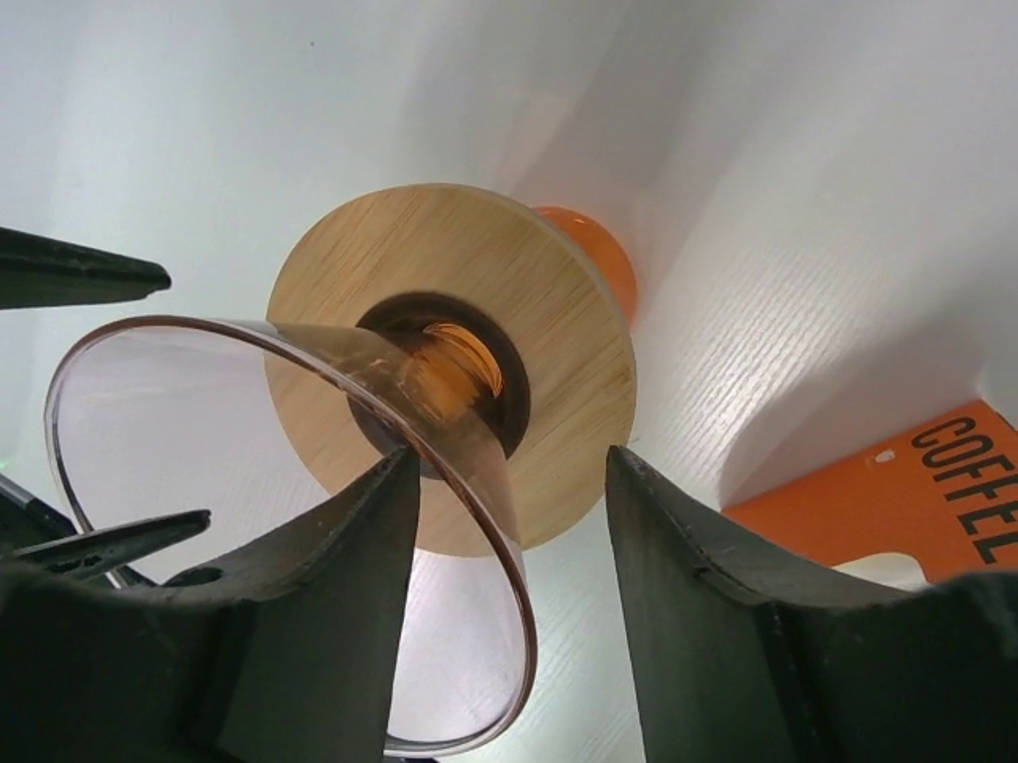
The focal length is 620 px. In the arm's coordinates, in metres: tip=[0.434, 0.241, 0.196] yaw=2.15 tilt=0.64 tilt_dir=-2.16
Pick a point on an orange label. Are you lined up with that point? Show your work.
Orange label: at (931, 493)
Where the gripper would land if lowered vertically: (511, 455)
Error right in the image ≈ 0.129 m
Error up in the image ≈ -0.047 m
Image right, in the arm's axes = (cos(yaw), sin(yaw)) = (cos(2.15), sin(2.15)) = (-0.547, 0.837)
Image up, in the arm's axes = (-sin(yaw), cos(yaw)) = (-0.837, -0.547)
Move = error right × image right + error up × image up = 0.129 × (-0.547, 0.837) + (-0.047) × (-0.837, -0.547) = (-0.031, 0.134) m
Target = tip + move = (0.434, 0.241) + (-0.031, 0.134) = (0.403, 0.375) m
Length of the move = √((-0.031)² + 0.134²) = 0.138 m
Lined up (within 0.02 m)? 0.138 ≥ 0.02, so no
